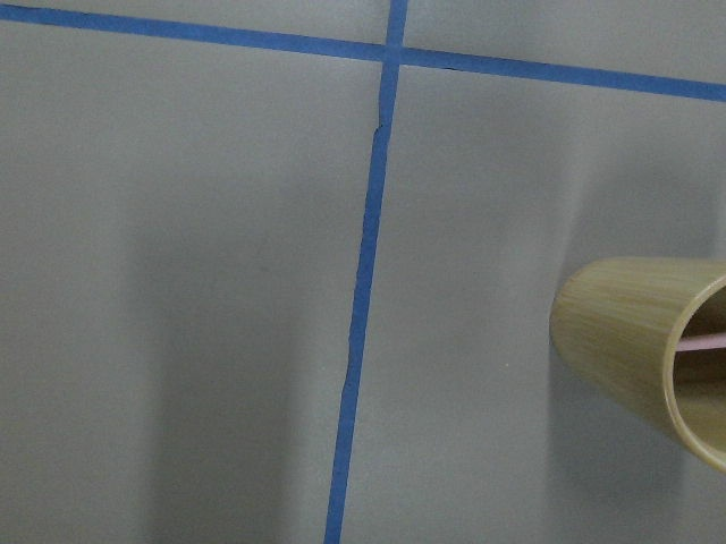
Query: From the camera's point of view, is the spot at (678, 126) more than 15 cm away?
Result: Yes.
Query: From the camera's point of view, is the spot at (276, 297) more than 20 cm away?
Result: Yes.
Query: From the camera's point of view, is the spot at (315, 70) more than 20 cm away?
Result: Yes.
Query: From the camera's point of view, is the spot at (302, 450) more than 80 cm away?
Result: No.
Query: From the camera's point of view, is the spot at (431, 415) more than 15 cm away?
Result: Yes.
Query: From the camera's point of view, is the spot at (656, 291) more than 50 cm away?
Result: No.
